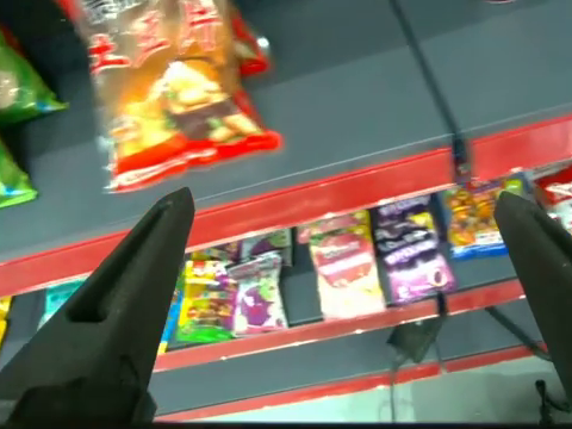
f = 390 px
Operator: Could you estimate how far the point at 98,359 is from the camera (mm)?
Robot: 72 millimeters
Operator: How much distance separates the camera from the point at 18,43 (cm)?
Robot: 55.9 centimeters
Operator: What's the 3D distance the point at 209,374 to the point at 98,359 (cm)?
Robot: 116.2 centimeters
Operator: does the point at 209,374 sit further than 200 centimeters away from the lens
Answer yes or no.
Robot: No
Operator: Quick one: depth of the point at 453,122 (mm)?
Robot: 331 millimeters
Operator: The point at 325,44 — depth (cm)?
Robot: 44.7 centimeters
